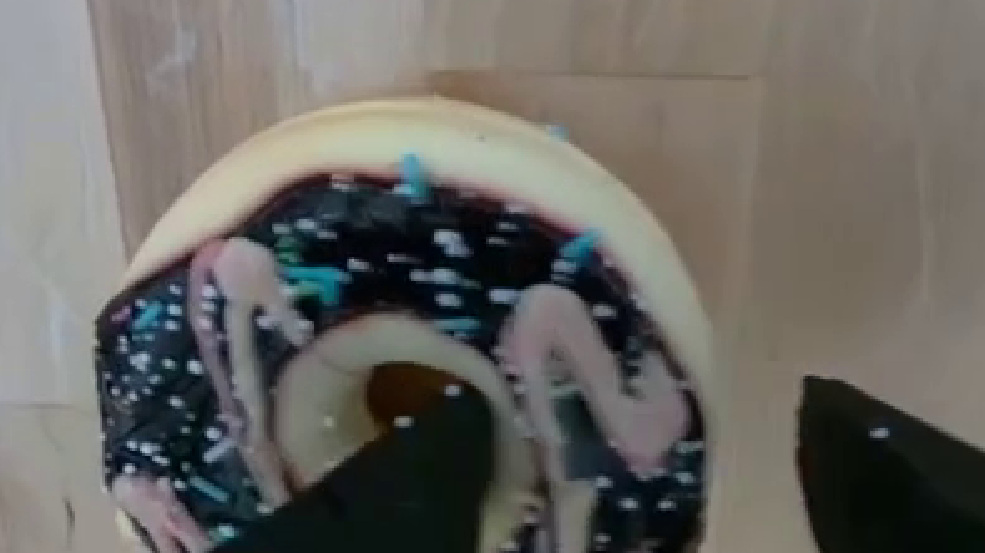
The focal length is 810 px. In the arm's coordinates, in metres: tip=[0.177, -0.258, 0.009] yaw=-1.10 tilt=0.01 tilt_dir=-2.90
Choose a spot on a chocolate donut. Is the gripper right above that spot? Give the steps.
Chocolate donut: pixel (410, 389)
Spot straight below the gripper: (634, 400)
Offset right in the image ≈ -0.030 m
Offset up in the image ≈ 0.004 m
Image right, in the arm's axes = (cos(yaw), sin(yaw)) = (cos(-1.10), sin(-1.10)) = (0.454, -0.891)
Image up, in the arm's axes = (-sin(yaw), cos(yaw)) = (0.891, 0.454)
Move = offset right × image right + offset up × image up = -0.030 × (0.454, -0.891) + 0.004 × (0.891, 0.454) = (-0.010, 0.029) m
New position = tip + move = (0.177, -0.258) + (-0.010, 0.029) = (0.167, -0.229) m
Length of the move = √((-0.010)² + 0.029²) = 0.031 m
Lined up (within 0.02 m)? 0.031 ≥ 0.02, so no
